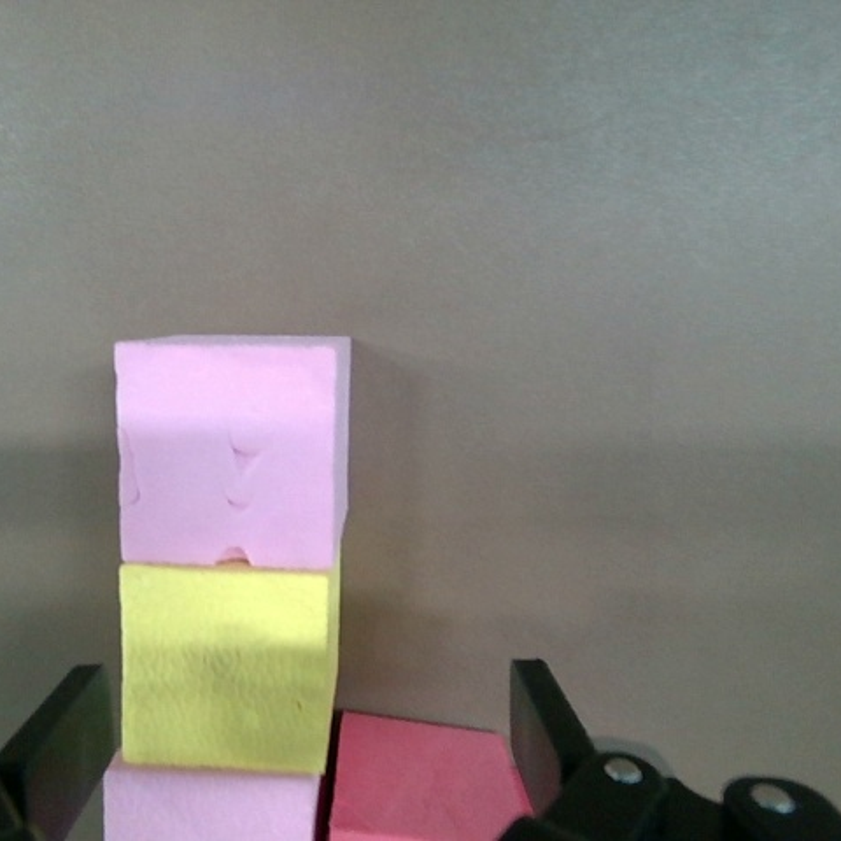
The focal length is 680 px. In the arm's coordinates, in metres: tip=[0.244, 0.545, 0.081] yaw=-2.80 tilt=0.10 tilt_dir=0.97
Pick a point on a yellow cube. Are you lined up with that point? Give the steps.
Yellow cube: pixel (232, 649)
Spot straight below the gripper: (324, 624)
Gap right in the picture ≈ -0.026 m
Gap up in the picture ≈ -0.008 m
Picture right, in the arm's axes = (cos(yaw), sin(yaw)) = (cos(-2.80), sin(-2.80)) = (-0.942, -0.335)
Picture up, in the arm's axes = (-sin(yaw), cos(yaw)) = (0.335, -0.942)
Move = gap right × picture right + gap up × picture up = -0.026 × (-0.942, -0.335) + (-0.008) × (0.335, -0.942) = (0.022, 0.016) m
Goal = tip + move = (0.244, 0.545) + (0.022, 0.016) = (0.266, 0.561) m
Length of the move = √(0.022² + 0.016²) = 0.027 m
Lined up (within 0.02 m)? 0.027 ≥ 0.02, so no
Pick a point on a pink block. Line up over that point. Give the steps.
Pink block: pixel (414, 780)
Spot straight below the gripper: (324, 624)
Gap right in the picture ≈ 0.025 m
Gap up in the picture ≈ -0.066 m
Picture right, in the arm's axes = (cos(yaw), sin(yaw)) = (cos(-2.80), sin(-2.80)) = (-0.942, -0.335)
Picture up, in the arm's axes = (-sin(yaw), cos(yaw)) = (0.335, -0.942)
Move = gap right × picture right + gap up × picture up = 0.025 × (-0.942, -0.335) + (-0.066) × (0.335, -0.942) = (-0.046, 0.054) m
Goal = tip + move = (0.244, 0.545) + (-0.046, 0.054) = (0.198, 0.599) m
Length of the move = √((-0.046)² + 0.054²) = 0.071 m
Lined up already (within 0.02 m)? 0.071 ≥ 0.02, so no
